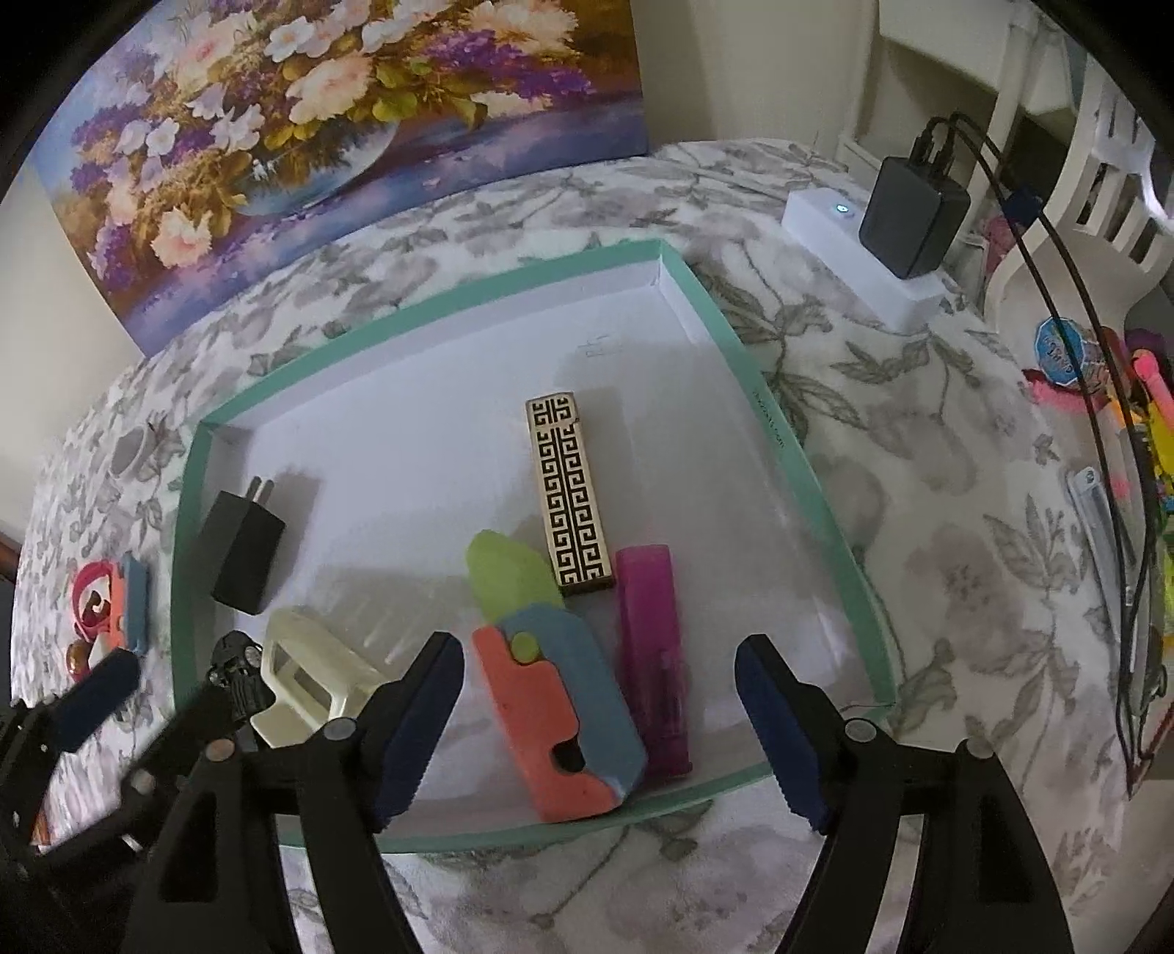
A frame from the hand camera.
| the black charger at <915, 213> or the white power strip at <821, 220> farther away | The white power strip |
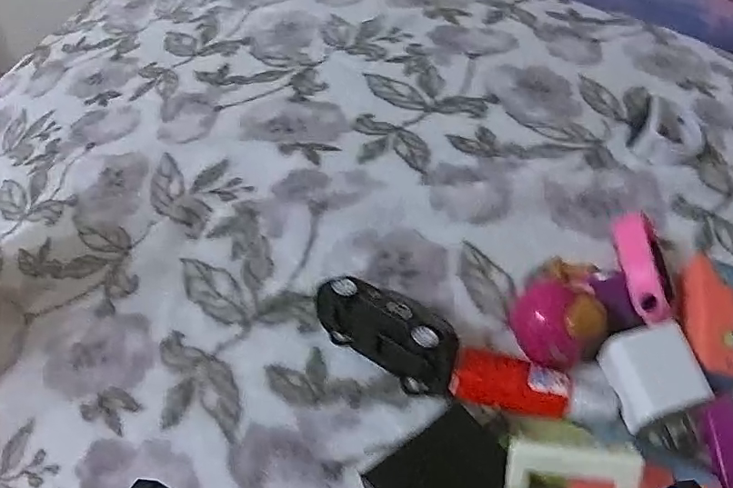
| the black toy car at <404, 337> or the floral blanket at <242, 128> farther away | The floral blanket |
